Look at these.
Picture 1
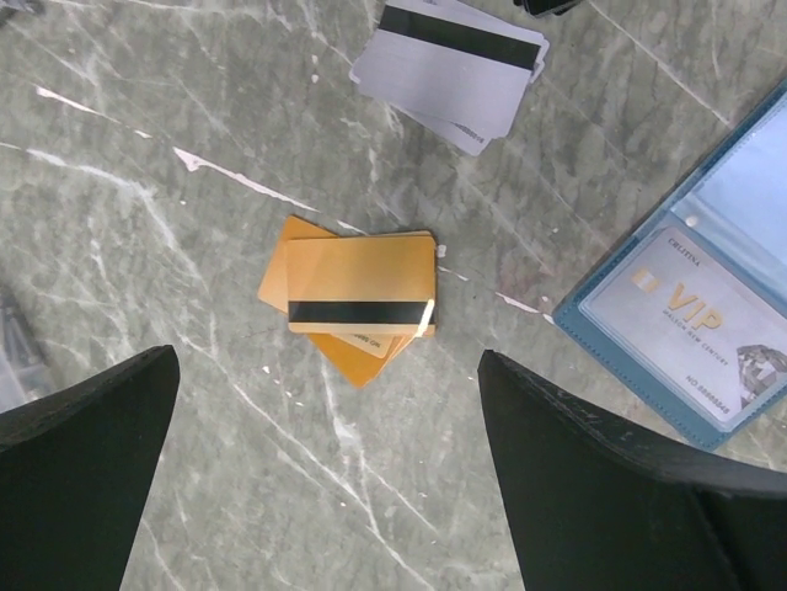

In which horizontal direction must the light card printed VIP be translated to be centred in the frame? Left
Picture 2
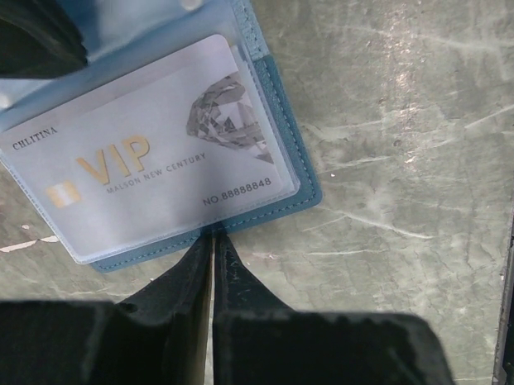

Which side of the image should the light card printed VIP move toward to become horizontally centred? Right
